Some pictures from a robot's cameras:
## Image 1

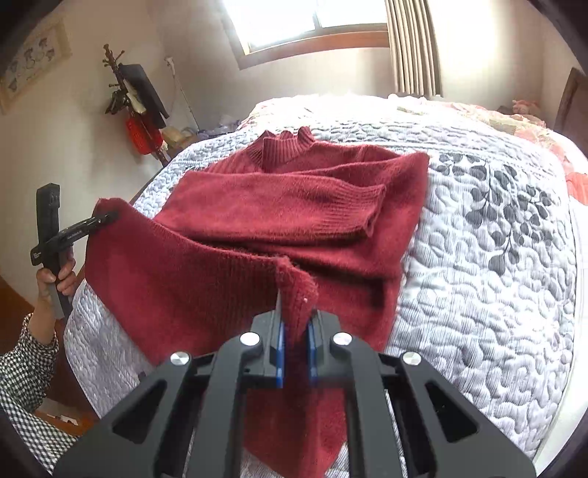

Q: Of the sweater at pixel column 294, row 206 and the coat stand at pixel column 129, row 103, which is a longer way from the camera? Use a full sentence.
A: Of the sweater at pixel column 294, row 206 and the coat stand at pixel column 129, row 103, the camera is farther from the coat stand.
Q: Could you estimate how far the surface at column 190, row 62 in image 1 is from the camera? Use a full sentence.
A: The surface at column 190, row 62 in image 1 has a depth from the camera of 167.5 centimeters.
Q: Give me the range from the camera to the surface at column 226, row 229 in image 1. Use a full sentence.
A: Seen from the camera, the surface at column 226, row 229 in image 1 lies at a depth of 30.4 centimeters.
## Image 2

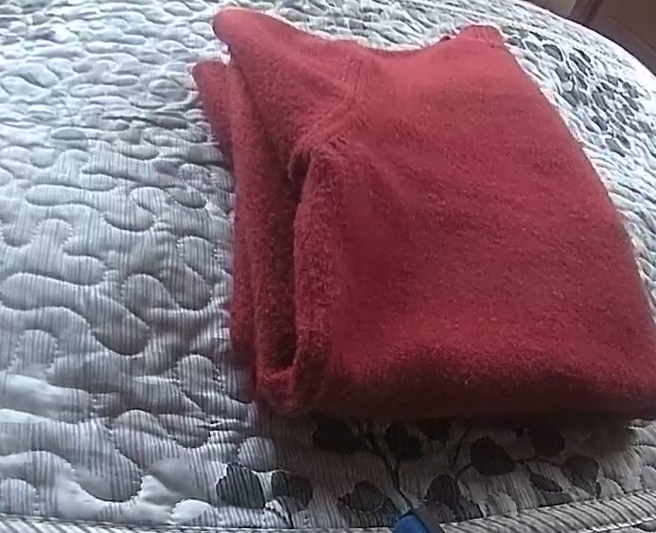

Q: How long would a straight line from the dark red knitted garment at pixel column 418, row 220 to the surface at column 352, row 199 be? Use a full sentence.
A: The estimated distance from the surface at column 352, row 199 to the dark red knitted garment at pixel column 418, row 220 is 4.3 centimeters.
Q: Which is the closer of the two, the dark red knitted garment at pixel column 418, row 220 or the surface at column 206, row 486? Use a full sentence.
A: Of the dark red knitted garment at pixel column 418, row 220 and the surface at column 206, row 486, the shallower in depth is the surface at column 206, row 486.
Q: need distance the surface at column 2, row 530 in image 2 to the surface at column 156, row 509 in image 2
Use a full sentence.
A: A string stretched from the surface at column 2, row 530 in image 2 to the surface at column 156, row 509 in image 2 would measure 5.7 centimeters.
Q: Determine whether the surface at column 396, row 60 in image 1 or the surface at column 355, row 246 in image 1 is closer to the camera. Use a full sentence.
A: Of the surface at column 396, row 60 in image 1 and the surface at column 355, row 246 in image 1, the shallower in depth is the surface at column 355, row 246 in image 1.
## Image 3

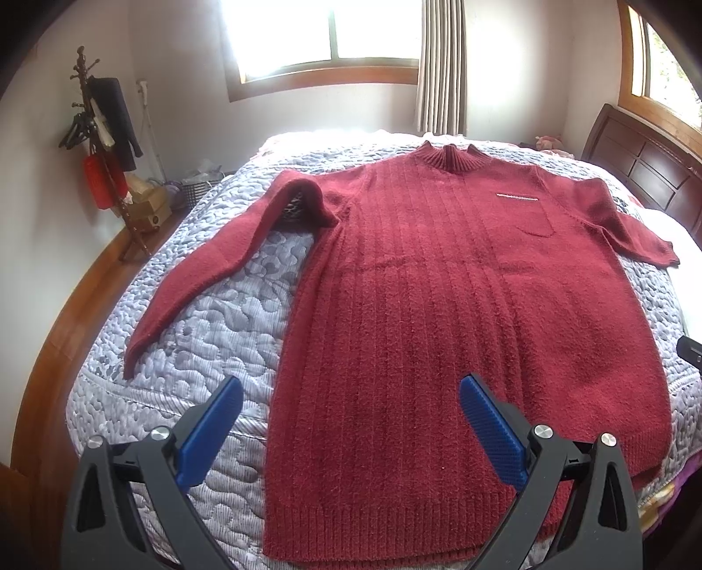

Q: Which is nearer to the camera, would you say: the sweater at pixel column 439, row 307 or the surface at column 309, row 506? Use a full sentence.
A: In this photo, of the sweater at pixel column 439, row 307 and the surface at column 309, row 506, the one closer to the camera is the surface at column 309, row 506.
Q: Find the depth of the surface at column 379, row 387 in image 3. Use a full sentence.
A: From the lens, the surface at column 379, row 387 in image 3 is about 21.1 centimeters away.
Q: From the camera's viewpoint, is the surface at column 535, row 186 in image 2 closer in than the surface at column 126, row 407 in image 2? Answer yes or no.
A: no
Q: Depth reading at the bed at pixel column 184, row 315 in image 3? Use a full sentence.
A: The bed at pixel column 184, row 315 in image 3 sits 24.4 centimeters from the camera.
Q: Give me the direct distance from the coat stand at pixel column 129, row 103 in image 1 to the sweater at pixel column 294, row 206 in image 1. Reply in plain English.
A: Straight-line distance, the coat stand at pixel column 129, row 103 in image 1 to the sweater at pixel column 294, row 206 in image 1: 214.0 centimeters.
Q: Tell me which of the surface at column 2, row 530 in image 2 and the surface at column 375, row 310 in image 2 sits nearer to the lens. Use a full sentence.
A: Looking at the surface at column 2, row 530 in image 2 and the surface at column 375, row 310 in image 2, what sits nearer the lens is the surface at column 2, row 530 in image 2.
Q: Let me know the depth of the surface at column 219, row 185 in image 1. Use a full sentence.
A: The surface at column 219, row 185 in image 1 lies at roughly 39.6 centimeters from the camera.
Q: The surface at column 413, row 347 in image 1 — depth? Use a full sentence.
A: Seen from the camera, the surface at column 413, row 347 in image 1 lies at a depth of 16.9 centimeters.
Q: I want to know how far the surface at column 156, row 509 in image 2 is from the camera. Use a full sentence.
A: The range from the camera to the surface at column 156, row 509 in image 2 is 19.1 centimeters.
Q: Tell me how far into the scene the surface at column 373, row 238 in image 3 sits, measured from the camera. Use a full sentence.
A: Seen from the camera, the surface at column 373, row 238 in image 3 lies at a depth of 32.4 centimeters.
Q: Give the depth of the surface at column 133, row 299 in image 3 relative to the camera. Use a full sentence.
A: Relative to the camera, the surface at column 133, row 299 in image 3 sits at a depth of 41.7 centimeters.
